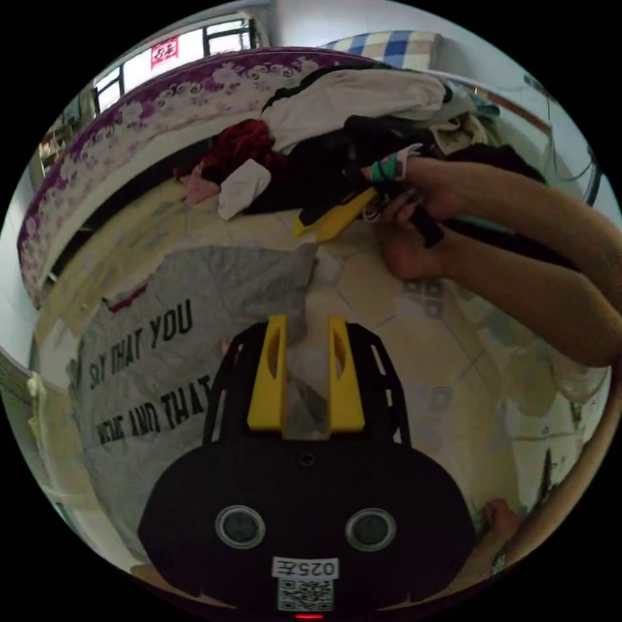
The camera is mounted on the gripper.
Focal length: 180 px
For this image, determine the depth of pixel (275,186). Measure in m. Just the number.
0.39
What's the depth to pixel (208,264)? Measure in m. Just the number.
0.31
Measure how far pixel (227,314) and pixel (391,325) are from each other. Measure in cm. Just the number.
25
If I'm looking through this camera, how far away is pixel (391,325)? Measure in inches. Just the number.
10
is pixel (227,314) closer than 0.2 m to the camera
no
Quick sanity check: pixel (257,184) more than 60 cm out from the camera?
no
